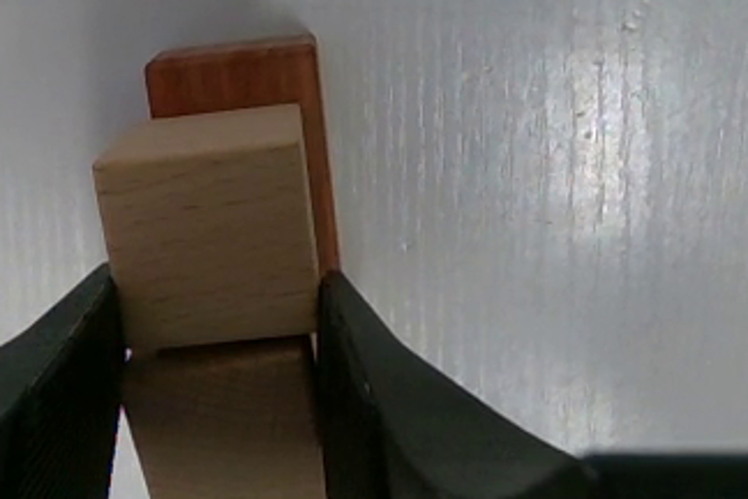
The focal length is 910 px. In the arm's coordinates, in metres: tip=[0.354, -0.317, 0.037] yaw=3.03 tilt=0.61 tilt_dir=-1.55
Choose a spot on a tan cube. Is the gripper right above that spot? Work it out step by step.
Tan cube: pixel (206, 216)
Going straight down, the gripper lands at: (221, 286)
Error right in the image ~ 0.000 m
Error up in the image ~ 0.017 m
Image right, in the arm's axes = (cos(yaw), sin(yaw)) = (cos(3.03), sin(3.03)) = (-0.994, 0.111)
Image up, in the arm's axes = (-sin(yaw), cos(yaw)) = (-0.111, -0.994)
Move = error right * image right + error up * image up = 0.000 * (-0.994, 0.111) + 0.017 * (-0.111, -0.994) = (-0.002, -0.017) m
New position = tip + move = (0.354, -0.317) + (-0.002, -0.017) = (0.352, -0.334) m
Length of the move = sqrt((-0.002)**2 + (-0.017)**2) = 0.017 m
Lined up (within 0.02 m)? 0.017 < 0.02, so yes
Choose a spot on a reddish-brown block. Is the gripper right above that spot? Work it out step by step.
Reddish-brown block: pixel (234, 75)
Going straight down, the gripper lands at: (221, 286)
Error right in the image ~ 0.000 m
Error up in the image ~ 0.032 m
Image right, in the arm's axes = (cos(yaw), sin(yaw)) = (cos(3.03), sin(3.03)) = (-0.994, 0.111)
Image up, in the arm's axes = (-sin(yaw), cos(yaw)) = (-0.111, -0.994)
Move = error right * image right + error up * image up = 0.000 * (-0.994, 0.111) + 0.032 * (-0.111, -0.994) = (-0.004, -0.032) m
New position = tip + move = (0.354, -0.317) + (-0.004, -0.032) = (0.350, -0.349) m
Length of the move = sqrt((-0.004)**2 + (-0.032)**2) = 0.032 m
Lined up (within 0.02 m)? 0.032 >= 0.02, so no
